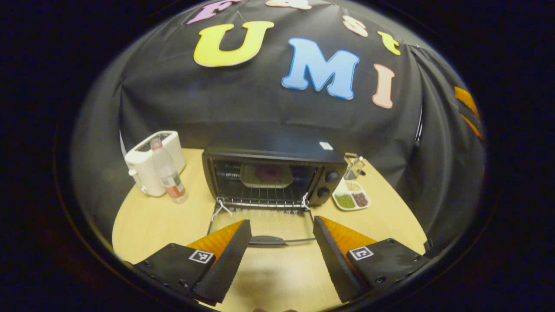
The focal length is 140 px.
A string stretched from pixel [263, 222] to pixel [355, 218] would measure 29 cm.
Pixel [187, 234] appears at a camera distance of 25 cm.
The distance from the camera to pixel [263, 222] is 33 cm.
